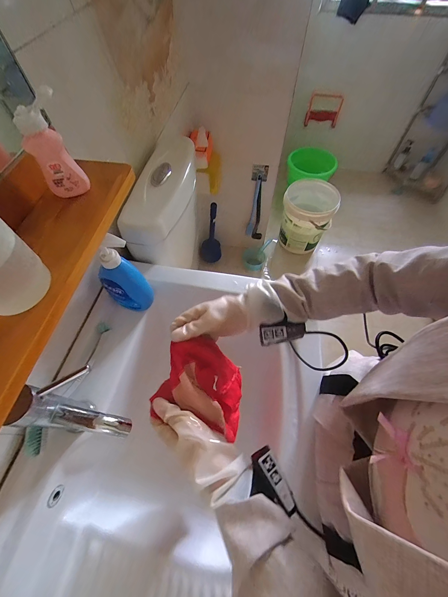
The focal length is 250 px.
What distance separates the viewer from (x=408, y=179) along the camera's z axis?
6.484 ft

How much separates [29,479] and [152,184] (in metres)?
0.65

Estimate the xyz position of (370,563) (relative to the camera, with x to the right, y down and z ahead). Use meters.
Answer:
(0.103, 0.186, 0.174)

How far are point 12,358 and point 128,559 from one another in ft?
1.42

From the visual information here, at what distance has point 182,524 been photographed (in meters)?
0.51

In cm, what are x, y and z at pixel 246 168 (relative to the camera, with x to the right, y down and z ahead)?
(11.1, -65.4, 125.2)

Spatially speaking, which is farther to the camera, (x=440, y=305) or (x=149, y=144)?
(x=149, y=144)

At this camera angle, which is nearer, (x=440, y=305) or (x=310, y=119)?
(x=440, y=305)

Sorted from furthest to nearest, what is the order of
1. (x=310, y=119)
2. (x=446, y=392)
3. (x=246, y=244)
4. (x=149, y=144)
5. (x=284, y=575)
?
(x=310, y=119) > (x=246, y=244) > (x=149, y=144) > (x=284, y=575) > (x=446, y=392)

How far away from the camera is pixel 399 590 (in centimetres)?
15.4

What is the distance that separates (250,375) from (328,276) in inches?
24.58

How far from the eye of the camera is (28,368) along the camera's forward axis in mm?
258

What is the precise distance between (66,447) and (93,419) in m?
0.21

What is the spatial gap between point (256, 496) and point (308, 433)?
23.8cm

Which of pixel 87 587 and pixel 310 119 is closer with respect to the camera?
pixel 87 587

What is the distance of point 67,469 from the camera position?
476 millimetres

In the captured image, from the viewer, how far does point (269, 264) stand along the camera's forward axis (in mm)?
1738

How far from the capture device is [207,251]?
5.390 ft

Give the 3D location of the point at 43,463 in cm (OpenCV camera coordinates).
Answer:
(-32.8, 29.9, 45.1)

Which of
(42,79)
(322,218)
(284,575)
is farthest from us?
(322,218)

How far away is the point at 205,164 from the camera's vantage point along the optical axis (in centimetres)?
104.7

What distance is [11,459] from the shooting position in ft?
1.37

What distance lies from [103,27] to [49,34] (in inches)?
4.34
